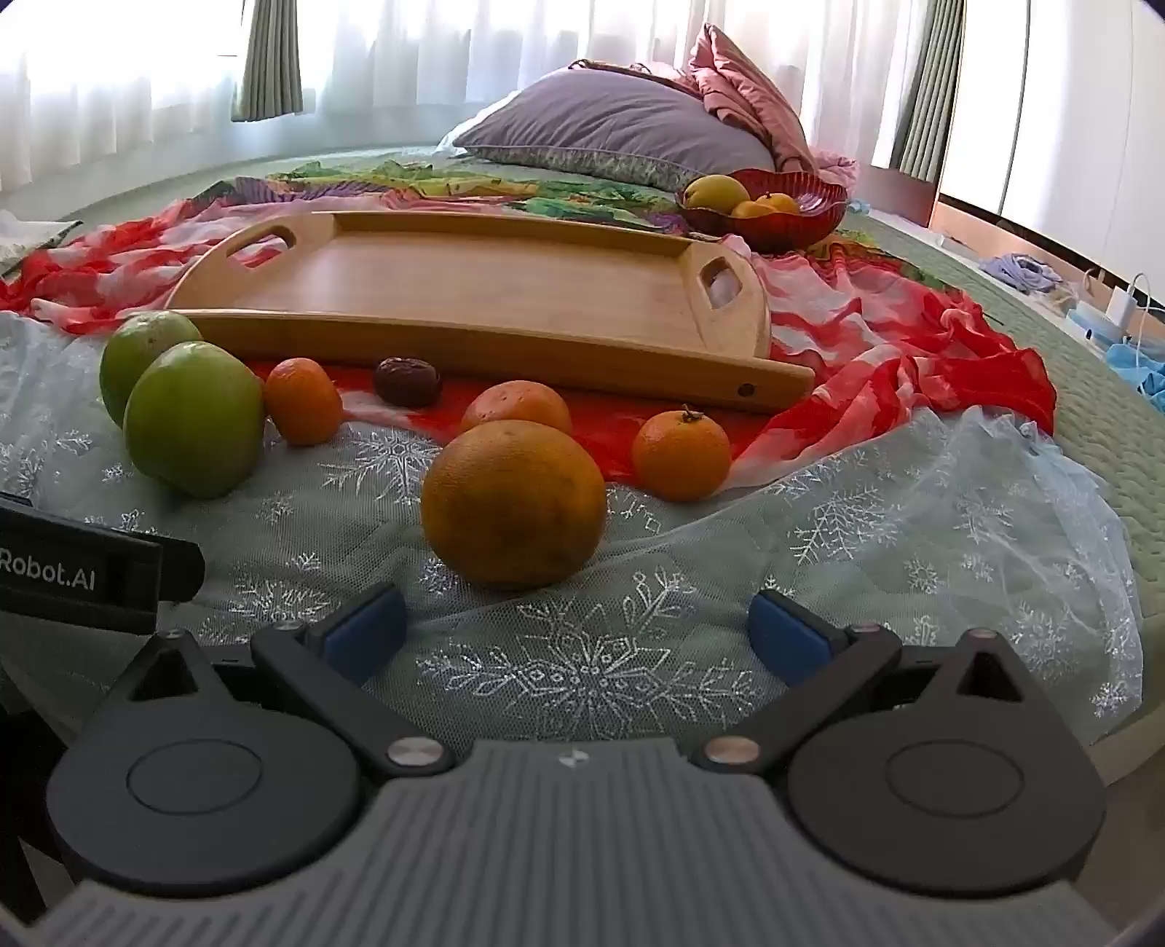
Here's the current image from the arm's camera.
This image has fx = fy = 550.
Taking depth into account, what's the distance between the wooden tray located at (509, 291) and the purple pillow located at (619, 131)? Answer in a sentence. The vector from the wooden tray located at (509, 291) to the purple pillow located at (619, 131) has a length of 79.7 centimetres.
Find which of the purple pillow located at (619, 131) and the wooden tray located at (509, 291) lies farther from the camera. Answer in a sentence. Between the purple pillow located at (619, 131) and the wooden tray located at (509, 291), the more distant from the lens is the purple pillow.
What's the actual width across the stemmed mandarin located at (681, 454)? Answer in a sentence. The real width of the stemmed mandarin located at (681, 454) is roughly 3.6 centimetres.
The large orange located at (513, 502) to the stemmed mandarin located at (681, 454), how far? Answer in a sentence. The vector from the large orange located at (513, 502) to the stemmed mandarin located at (681, 454) has a length of 7.5 centimetres.
